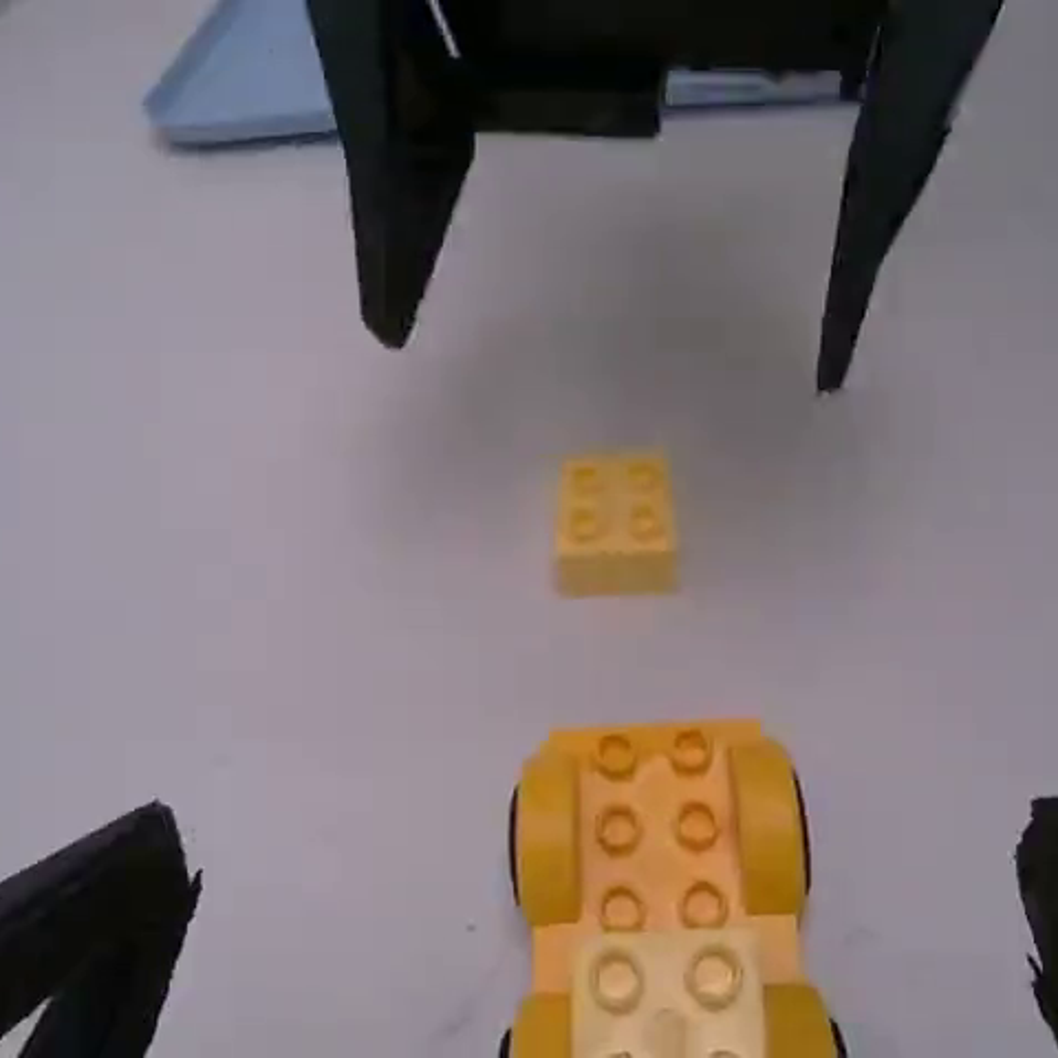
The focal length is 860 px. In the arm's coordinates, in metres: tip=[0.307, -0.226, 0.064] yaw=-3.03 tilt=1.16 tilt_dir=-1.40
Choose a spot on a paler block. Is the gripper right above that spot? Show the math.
Paler block: pixel (666, 999)
Spot straight below the gripper: (663, 987)
Gap right in the image: about 0.000 m
Gap up in the image: about -0.002 m
Image right, in the arm's axes = (cos(yaw), sin(yaw)) = (cos(-3.03), sin(-3.03)) = (-0.994, -0.111)
Image up, in the arm's axes = (-sin(yaw), cos(yaw)) = (0.111, -0.994)
Move = gap right * image right + gap up * image up = 0.000 * (-0.994, -0.111) + (-0.002) * (0.111, -0.994) = (0.000, 0.002) m
Goal = tip + move = (0.307, -0.226) + (0.000, 0.002) = (0.307, -0.224) m
Distance to move = sqrt(0.000^2 + 0.002^2) = 0.002 m
Lined up (within 0.02 m)? 0.002 < 0.02, so yes
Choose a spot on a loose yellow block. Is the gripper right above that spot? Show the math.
Loose yellow block: pixel (618, 527)
Spot straight below the gripper: (663, 987)
Gap right in the image: about -0.007 m
Gap up in the image: about 0.115 m
Image right, in the arm's axes = (cos(yaw), sin(yaw)) = (cos(-3.03), sin(-3.03)) = (-0.994, -0.111)
Image up, in the arm's axes = (-sin(yaw), cos(yaw)) = (0.111, -0.994)
Move = gap right * image right + gap up * image up = -0.007 * (-0.994, -0.111) + 0.115 * (0.111, -0.994) = (0.020, -0.114) m
Goal = tip + move = (0.307, -0.226) + (0.020, -0.114) = (0.327, -0.340) m
Distance to move = sqrt(0.020^2 + (-0.114)^2) = 0.116 m
Lined up (within 0.02 m)? 0.116 >= 0.02, so no
